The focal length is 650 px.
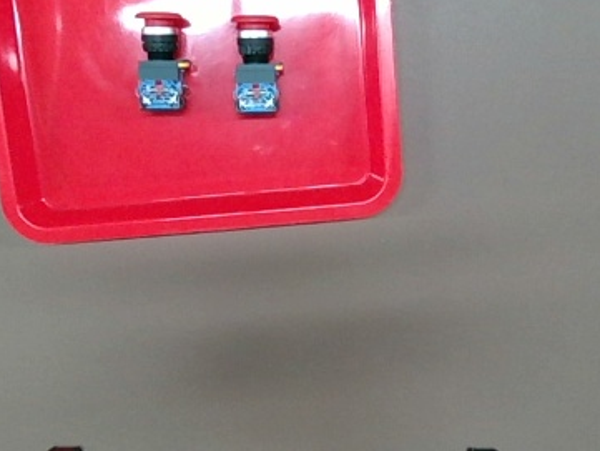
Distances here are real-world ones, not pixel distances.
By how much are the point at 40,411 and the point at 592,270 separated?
521mm

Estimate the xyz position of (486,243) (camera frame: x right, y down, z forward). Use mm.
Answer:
(166, 16, 571)

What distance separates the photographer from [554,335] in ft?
1.925

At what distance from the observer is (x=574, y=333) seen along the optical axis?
1.924 feet

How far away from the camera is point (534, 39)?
53.9 cm

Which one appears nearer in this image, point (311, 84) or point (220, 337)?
point (311, 84)

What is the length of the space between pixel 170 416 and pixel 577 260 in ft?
1.307

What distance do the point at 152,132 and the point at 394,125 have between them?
20.6 centimetres

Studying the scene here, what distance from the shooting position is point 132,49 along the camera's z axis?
0.541m

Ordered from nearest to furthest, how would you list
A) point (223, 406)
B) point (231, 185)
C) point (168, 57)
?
point (168, 57), point (231, 185), point (223, 406)

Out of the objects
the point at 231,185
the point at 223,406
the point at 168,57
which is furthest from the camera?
the point at 223,406

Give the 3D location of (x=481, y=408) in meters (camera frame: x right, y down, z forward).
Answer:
(0.170, 0.171, 0.599)

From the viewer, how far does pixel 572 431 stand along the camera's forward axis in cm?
60.4

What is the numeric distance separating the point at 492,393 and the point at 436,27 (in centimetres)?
33.5

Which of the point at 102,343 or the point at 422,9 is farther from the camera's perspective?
the point at 102,343

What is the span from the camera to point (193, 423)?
0.601 meters

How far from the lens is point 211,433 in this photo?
1.977 ft

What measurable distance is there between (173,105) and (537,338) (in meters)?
0.385

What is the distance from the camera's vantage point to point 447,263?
57.4 centimetres

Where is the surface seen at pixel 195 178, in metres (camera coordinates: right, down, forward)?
(-0.090, -0.040, 0.560)

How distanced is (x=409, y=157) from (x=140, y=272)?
0.845 feet

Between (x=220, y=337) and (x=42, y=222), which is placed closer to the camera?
(x=42, y=222)

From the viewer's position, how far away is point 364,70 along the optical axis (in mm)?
542
